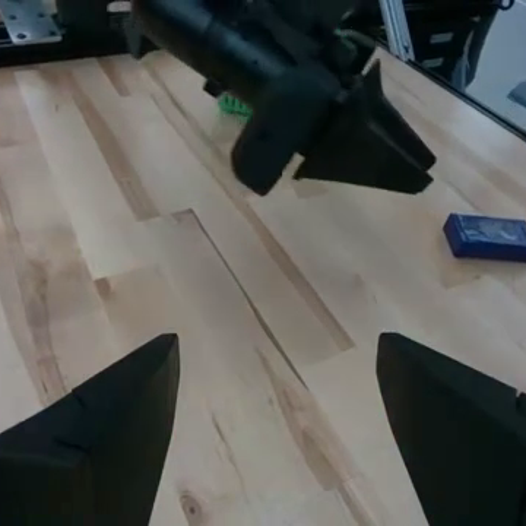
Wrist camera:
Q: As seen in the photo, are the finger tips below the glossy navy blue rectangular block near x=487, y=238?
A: yes
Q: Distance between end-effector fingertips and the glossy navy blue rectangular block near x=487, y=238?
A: 29.3 cm
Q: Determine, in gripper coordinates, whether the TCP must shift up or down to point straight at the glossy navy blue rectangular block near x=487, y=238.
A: down
